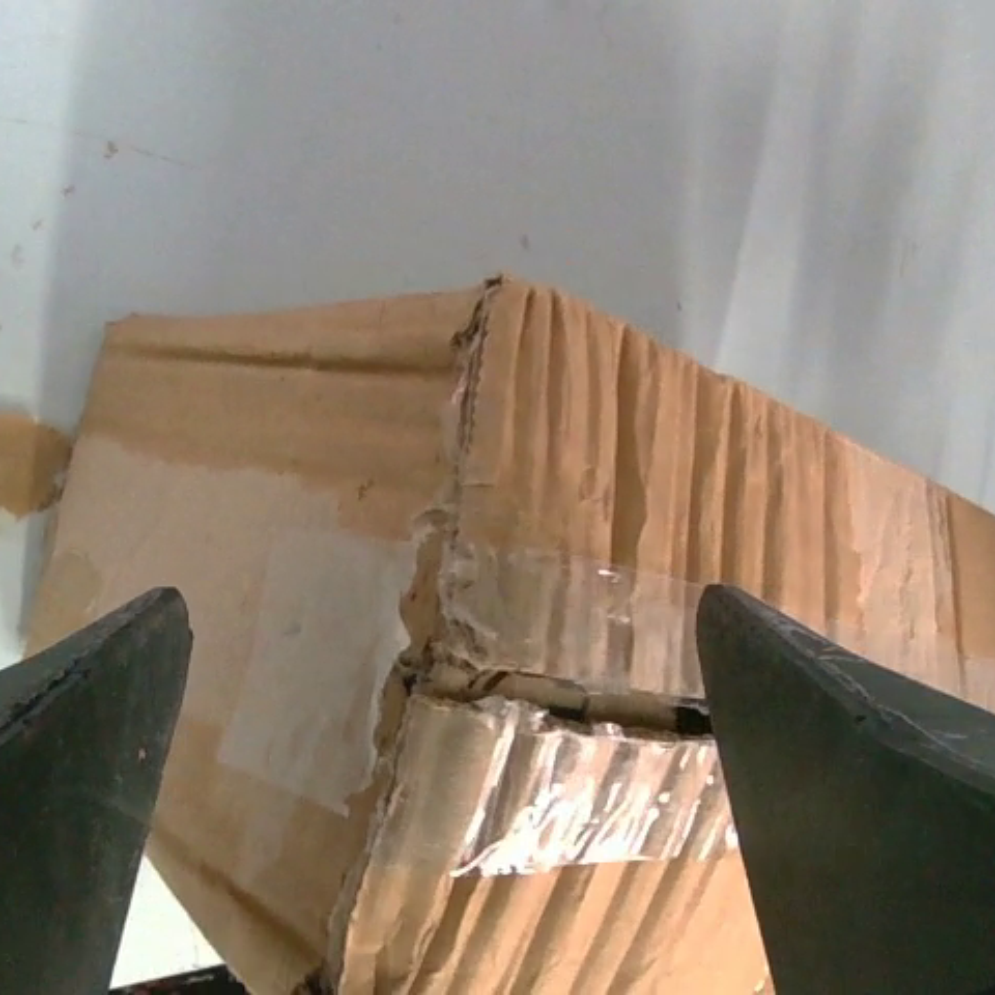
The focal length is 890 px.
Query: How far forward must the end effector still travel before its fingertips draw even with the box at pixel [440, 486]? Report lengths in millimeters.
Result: 17 mm more.
